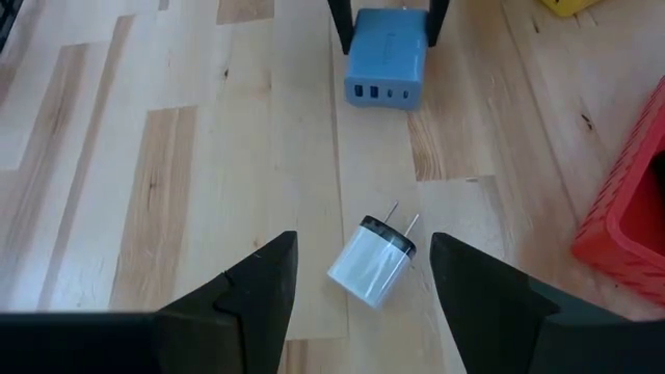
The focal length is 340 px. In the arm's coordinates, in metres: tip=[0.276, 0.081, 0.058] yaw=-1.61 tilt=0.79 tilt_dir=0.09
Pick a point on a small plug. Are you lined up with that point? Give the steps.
Small plug: pixel (372, 265)
Spot straight below the gripper: (368, 270)
Error right in the image ≈ 0.002 m
Error up in the image ≈ 0.002 m
Image right, in the arm's axes = (cos(yaw), sin(yaw)) = (cos(-1.61), sin(-1.61)) = (-0.039, -0.999)
Image up, in the arm's axes = (-sin(yaw), cos(yaw)) = (0.999, -0.039)
Move = error right * image right + error up * image up = 0.002 * (-0.039, -0.999) + 0.002 * (0.999, -0.039) = (0.002, -0.002) m
New position = tip + move = (0.276, 0.081) + (0.002, -0.002) = (0.278, 0.079) m
Distance to move = sqrt(0.002^2 + (-0.002)^2) = 0.003 m
Lined up (within 0.02 m)? 0.003 < 0.02, so yes
